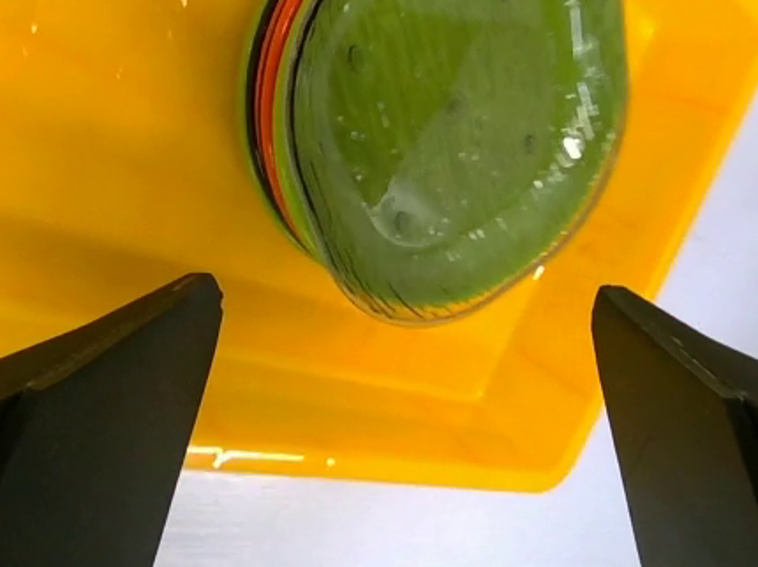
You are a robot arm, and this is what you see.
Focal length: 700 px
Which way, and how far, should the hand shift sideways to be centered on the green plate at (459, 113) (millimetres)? right by 15
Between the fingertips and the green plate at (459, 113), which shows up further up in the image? the green plate at (459, 113)
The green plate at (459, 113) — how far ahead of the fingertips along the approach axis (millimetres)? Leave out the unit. 87
